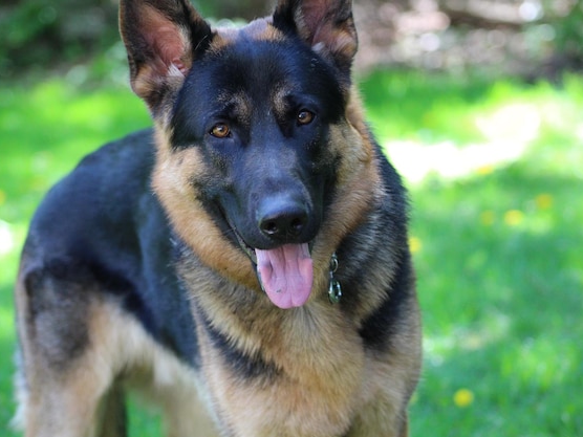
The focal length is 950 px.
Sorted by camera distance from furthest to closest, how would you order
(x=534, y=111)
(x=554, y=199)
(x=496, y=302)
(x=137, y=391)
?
(x=534, y=111), (x=554, y=199), (x=496, y=302), (x=137, y=391)

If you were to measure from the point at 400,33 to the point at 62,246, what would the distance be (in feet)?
27.3

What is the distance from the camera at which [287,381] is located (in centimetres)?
380

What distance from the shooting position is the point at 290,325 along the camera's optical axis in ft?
12.8

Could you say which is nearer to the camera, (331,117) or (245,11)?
(331,117)

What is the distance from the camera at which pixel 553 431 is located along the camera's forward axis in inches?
187

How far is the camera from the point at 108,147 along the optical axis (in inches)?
196

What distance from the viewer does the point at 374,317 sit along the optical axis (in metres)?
3.87

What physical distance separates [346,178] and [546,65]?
23.6 ft

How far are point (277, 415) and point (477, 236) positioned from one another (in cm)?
338

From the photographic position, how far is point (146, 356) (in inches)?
189

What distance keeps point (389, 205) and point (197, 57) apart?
3.31 ft

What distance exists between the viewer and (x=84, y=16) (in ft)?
43.2

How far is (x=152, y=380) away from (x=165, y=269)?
0.79 metres

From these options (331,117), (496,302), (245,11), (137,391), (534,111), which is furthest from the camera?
(245,11)

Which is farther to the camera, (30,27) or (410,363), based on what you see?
(30,27)

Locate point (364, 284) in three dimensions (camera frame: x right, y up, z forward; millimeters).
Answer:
(301, -273, 3902)

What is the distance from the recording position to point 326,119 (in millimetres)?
3676

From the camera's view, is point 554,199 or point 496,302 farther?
point 554,199

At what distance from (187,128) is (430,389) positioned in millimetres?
2291

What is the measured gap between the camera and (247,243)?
3.56 meters

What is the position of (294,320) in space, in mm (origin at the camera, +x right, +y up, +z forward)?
(11, -420, 3906)

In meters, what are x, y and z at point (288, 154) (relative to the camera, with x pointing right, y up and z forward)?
(-0.01, 0.24, 3.52)
